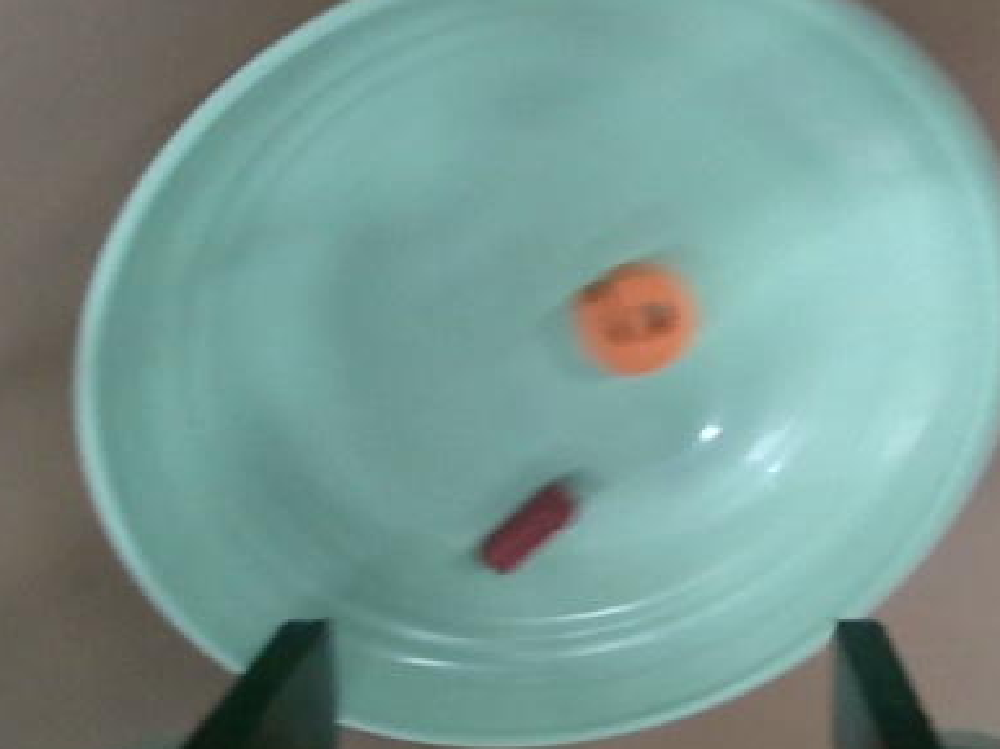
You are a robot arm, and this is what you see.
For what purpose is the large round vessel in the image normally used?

It is normally used for holding or serving food.

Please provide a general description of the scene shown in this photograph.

A round, mint-green dish with a shiny surface rests on a plain brownish surface. Inside it are a round orange object with dark markings and a small dark red, elongated object. The tips of two dark gripper fingers are visible at the bottom of the slightly blurry image.

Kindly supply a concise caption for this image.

Two small objects in a dish

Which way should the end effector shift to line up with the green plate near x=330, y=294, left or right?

Left

